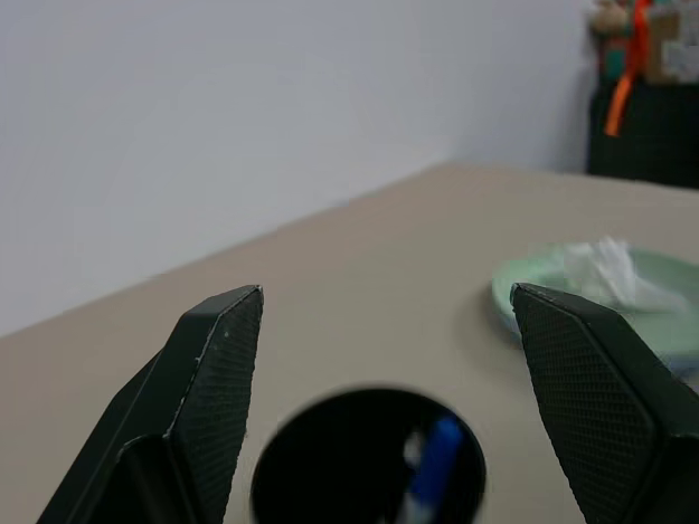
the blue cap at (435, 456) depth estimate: 0.19 meters
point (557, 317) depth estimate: 0.08 meters
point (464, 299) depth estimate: 0.43 meters
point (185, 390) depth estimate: 0.06 meters
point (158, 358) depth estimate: 0.07 meters
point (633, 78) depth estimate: 0.93 meters
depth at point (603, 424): 0.07 meters
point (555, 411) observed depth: 0.08 meters
